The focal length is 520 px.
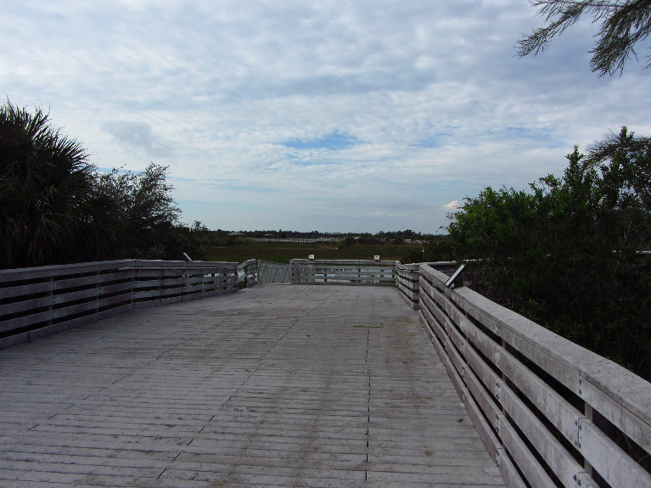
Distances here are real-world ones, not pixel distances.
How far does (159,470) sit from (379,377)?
2.65m

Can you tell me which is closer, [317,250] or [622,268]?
[622,268]

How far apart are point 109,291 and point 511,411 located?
7.54m

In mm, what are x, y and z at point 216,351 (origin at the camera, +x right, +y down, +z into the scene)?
(-1369, 1358, 6516)

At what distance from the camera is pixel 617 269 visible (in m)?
5.77

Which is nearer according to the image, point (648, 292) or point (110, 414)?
point (110, 414)

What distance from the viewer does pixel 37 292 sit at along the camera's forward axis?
6.80 meters

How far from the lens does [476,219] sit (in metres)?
8.33

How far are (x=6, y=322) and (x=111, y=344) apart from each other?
1.24 metres

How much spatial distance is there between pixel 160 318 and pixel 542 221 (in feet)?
20.9

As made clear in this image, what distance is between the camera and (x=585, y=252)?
592cm

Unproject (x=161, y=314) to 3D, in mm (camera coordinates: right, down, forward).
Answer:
(-3025, 1301, 9552)

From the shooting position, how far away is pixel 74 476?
124 inches

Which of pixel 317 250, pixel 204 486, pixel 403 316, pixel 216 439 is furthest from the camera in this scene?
pixel 317 250

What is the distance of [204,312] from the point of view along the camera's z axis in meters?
9.98

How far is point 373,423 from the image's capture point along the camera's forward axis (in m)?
4.04

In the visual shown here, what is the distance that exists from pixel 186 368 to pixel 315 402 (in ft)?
5.96

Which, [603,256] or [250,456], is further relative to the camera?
[603,256]

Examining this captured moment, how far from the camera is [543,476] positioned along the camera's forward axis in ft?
8.03

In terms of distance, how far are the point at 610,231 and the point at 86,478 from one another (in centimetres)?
602

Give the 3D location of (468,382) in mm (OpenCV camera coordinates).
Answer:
(1196, 1160, 4320)

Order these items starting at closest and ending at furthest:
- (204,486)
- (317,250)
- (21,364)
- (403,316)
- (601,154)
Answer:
(204,486)
(21,364)
(601,154)
(403,316)
(317,250)

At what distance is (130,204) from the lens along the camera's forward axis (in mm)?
17638
